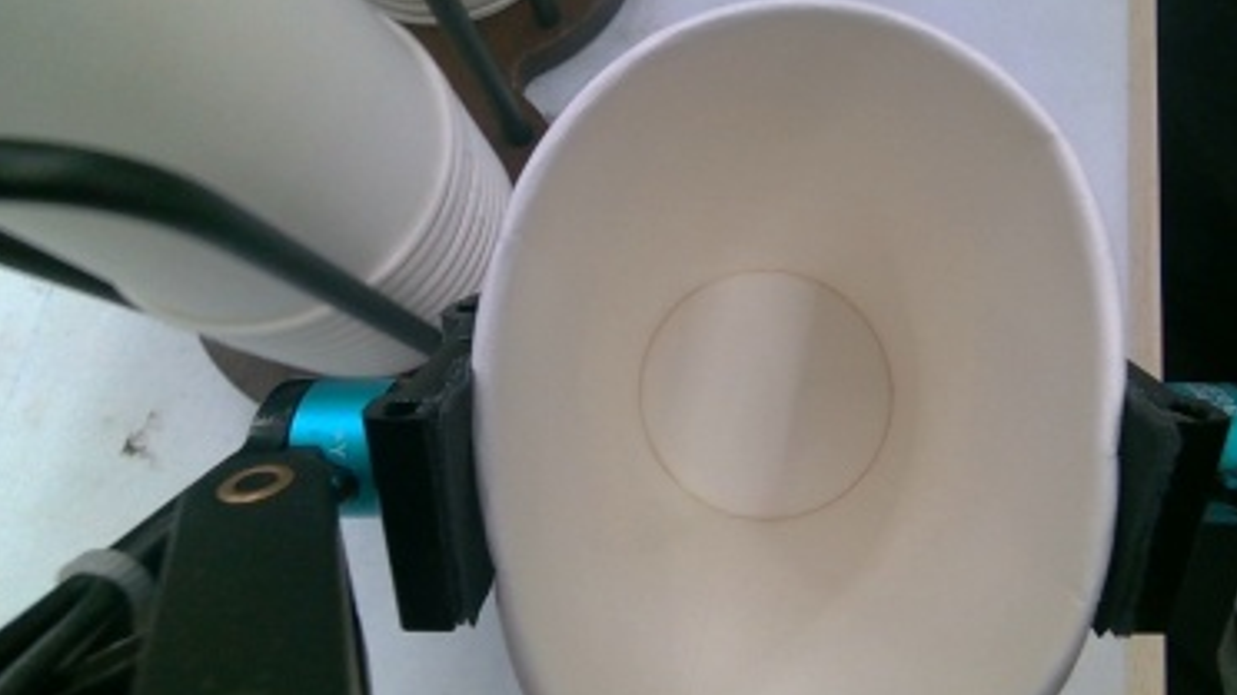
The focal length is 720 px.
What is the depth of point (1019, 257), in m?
0.088
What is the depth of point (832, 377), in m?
0.145
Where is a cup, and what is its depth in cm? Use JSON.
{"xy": [789, 414], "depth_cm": 14.6}
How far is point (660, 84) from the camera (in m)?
0.084
